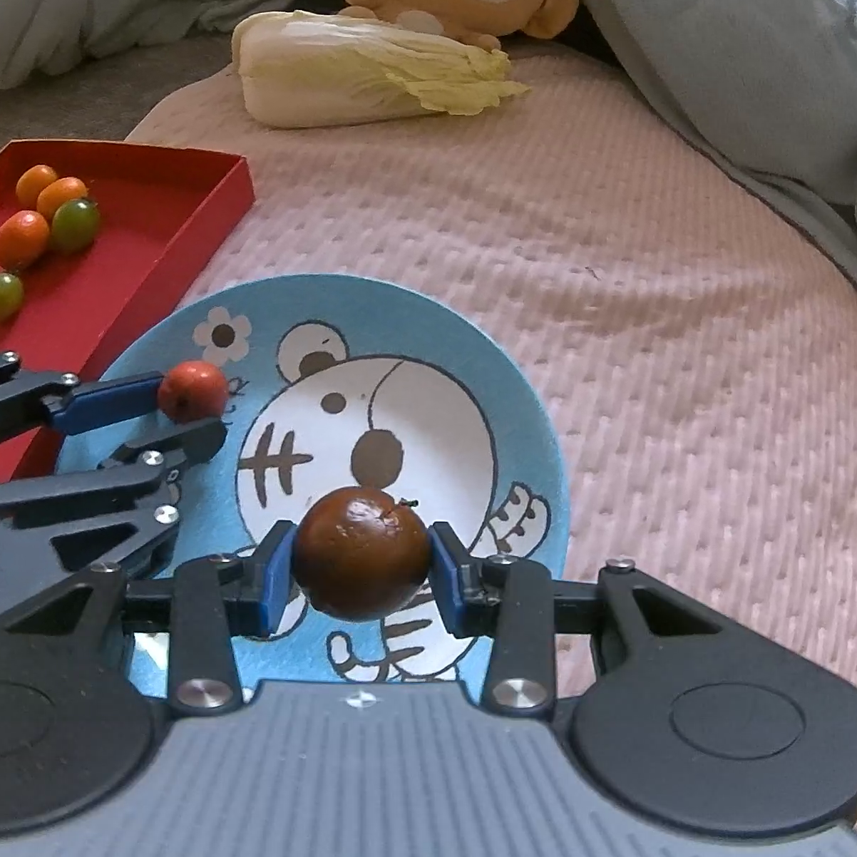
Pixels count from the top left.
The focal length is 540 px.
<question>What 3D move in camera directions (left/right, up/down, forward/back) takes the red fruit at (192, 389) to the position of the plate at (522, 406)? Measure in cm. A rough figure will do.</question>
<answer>13 centimeters right, 1 centimeter down, 0 centimeters forward</answer>
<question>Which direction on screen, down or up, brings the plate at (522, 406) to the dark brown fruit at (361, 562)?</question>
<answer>down</answer>
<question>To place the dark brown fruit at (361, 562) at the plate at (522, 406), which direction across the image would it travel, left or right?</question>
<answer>right</answer>
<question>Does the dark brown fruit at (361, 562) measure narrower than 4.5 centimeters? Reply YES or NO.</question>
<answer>YES</answer>
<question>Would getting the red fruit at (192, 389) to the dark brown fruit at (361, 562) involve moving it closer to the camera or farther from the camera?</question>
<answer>closer</answer>
